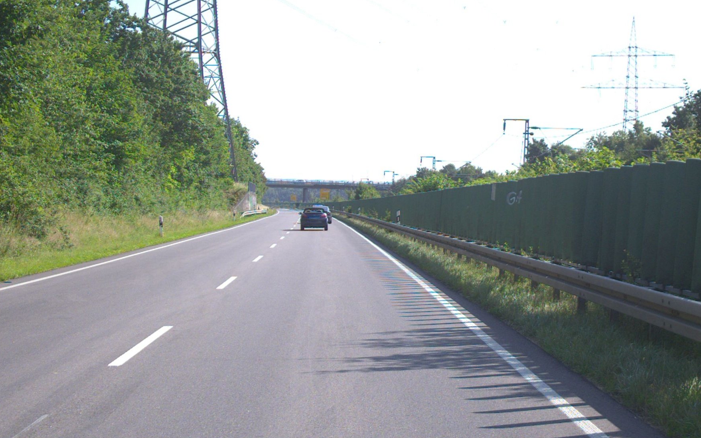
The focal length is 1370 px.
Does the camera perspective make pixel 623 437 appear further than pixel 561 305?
No

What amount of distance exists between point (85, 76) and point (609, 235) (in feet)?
122

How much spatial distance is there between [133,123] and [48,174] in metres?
17.7

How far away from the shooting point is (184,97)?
71516mm

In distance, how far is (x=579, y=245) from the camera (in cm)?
1839

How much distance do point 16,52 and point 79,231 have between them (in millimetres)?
9768

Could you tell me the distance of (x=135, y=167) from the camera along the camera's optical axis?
66.2 m

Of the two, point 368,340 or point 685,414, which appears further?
point 368,340

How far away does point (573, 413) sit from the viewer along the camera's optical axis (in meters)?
10.1

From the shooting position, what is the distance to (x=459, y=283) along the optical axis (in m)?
26.6

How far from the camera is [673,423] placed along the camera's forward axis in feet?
31.4

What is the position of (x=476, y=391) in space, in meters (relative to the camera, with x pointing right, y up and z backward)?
(1.04, -1.41, -11.28)

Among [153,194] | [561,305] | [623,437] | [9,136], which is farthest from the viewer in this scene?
[153,194]

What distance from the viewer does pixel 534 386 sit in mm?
11607

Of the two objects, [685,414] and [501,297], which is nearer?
[685,414]

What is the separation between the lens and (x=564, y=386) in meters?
11.6

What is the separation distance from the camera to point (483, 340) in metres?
15.5

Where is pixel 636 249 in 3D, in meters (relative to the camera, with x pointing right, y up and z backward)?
(3.17, -0.33, -15.10)

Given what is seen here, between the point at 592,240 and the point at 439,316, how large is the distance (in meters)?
2.44

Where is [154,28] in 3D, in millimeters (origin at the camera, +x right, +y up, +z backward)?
(-9878, 9542, -69019)

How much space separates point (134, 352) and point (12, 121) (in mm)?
26429

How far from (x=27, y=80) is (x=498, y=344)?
935 inches

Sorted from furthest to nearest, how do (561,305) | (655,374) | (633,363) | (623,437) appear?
(561,305) → (633,363) → (655,374) → (623,437)
